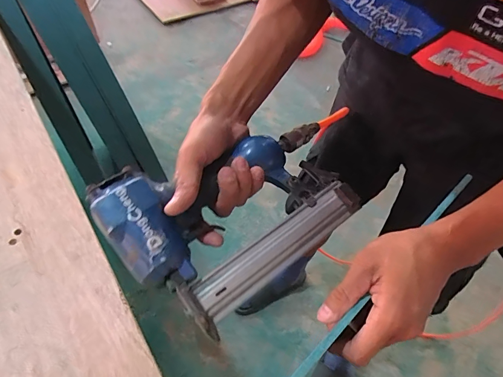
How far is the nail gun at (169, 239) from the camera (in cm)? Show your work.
Endpoints: (121, 262), (357, 195)
Actual size ≈ 24.8 cm
Apparent size = √((357 - 121)² + (262 - 195)²) = 245 px
Focal length ≈ 360 px
Depth = focal length × actual size / apparent size = 360 × 24.8 / 245 = 36.4 cm
